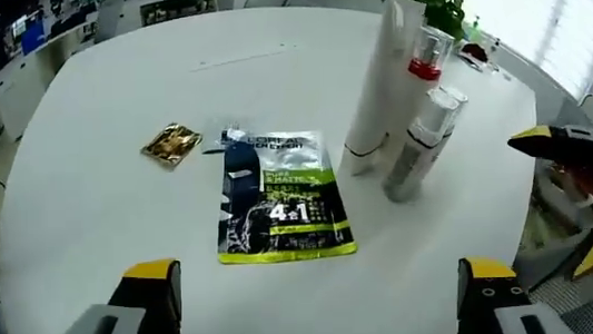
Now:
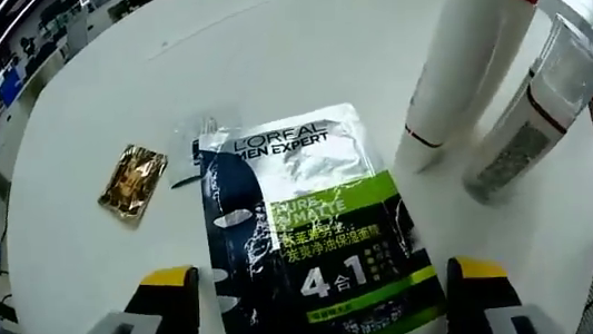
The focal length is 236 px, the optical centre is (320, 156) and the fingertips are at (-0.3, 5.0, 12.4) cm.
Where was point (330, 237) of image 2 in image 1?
[292, 191]
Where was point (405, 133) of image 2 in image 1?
[344, 148]
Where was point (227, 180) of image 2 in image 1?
[240, 155]
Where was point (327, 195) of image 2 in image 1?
[295, 173]
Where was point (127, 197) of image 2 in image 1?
[167, 152]
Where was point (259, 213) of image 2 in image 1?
[256, 173]
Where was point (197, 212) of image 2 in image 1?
[219, 167]
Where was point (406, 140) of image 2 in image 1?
[346, 153]
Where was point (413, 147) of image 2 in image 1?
[348, 156]
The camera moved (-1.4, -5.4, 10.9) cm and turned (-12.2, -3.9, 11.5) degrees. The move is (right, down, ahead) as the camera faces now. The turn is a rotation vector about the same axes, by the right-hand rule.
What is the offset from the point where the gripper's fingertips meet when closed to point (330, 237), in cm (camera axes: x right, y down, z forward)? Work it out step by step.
Match in image 1: (292, 191)
Lens distortion: small
With the camera's turn undone = (292, 191) rotated by (12.2, 3.9, -11.5) degrees = (311, 144)
Disparity in y = 144 - 237 = -93 px
Pixels from centre = 144 - 156 = -12 px
Depth = (focal length * move down - pixels from centre * move ahead) / disparity = (236 * (-5.4) - (-12) * 10.9) / (-93) = (-1274.4 - (-130.8)) / (-93) = -1143.6 / (-93) = 12.3 cm
Right of the camera: about 0.6 cm
Down from the camera: about 4.4 cm
From the fingertips = (right, down, depth) - fingertips = (0.6, 4.4, 12.3) - (-0.3, 5.0, 12.4) = (0.9, -0.6, -0.1) cm
Would closing now pinch that exact spot? yes
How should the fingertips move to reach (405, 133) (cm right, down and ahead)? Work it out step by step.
Match in image 1: (344, 148)
Lens distortion: small
With the camera's turn undone = (344, 148) rotated by (12.2, 3.9, -11.5) degrees = (354, 90)
Disparity in x = 354 - 405 = -51 px
Pixels from centre = 354 - 320 = 34 px
Depth = (focal length * move right - pixels from centre * move ahead) / disparity = (236 * (-1.4) - 34 * 10.9) / (-51) = (-330.4 - 370.6) / (-51) = -701 / (-51) = 13.7 cm
Right of the camera: about 5.2 cm
Down from the camera: about -1.4 cm
From the fingertips = (right, down, depth) - fingertips = (5.2, -1.4, 13.7) - (-0.3, 5.0, 12.4) = (5.5, -6.4, 1.3) cm
Would closing now pinch that exact spot? no
